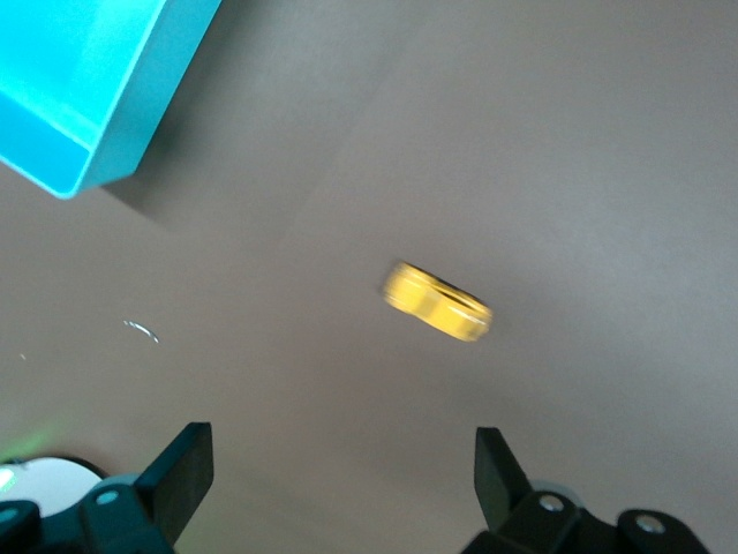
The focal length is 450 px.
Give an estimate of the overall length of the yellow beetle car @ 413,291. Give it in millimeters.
roughly 123mm
